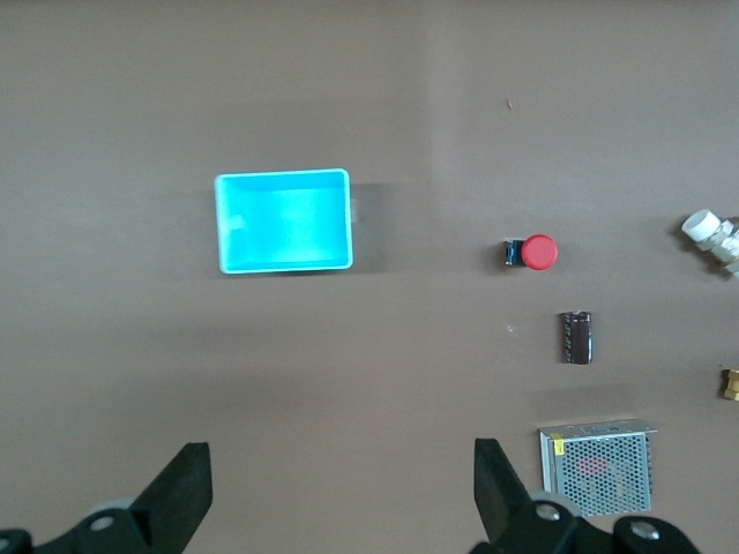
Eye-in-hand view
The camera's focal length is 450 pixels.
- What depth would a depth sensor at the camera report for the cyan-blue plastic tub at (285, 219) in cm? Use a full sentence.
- Judging by eye, the cyan-blue plastic tub is 55.6 centimeters from the camera.
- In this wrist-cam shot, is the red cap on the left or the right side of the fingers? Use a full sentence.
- To line up with the red cap, the gripper must shift right.
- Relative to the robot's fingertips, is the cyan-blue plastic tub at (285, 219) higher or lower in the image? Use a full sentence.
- In the image, the cyan-blue plastic tub at (285, 219) appears higher than the robot's fingertips.
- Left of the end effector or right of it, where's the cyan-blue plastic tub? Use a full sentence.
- Relative to my fingers, the cyan-blue plastic tub is on my left.
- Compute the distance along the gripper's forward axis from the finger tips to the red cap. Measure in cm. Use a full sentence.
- The red cap lies ahead of the gripper tips, along the gripper axis, by 32.0 centimeters.
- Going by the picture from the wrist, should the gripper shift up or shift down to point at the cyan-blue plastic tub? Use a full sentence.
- The gripper, to aim squarely at the cyan-blue plastic tub, must move in the image up.
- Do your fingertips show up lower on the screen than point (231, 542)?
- No.
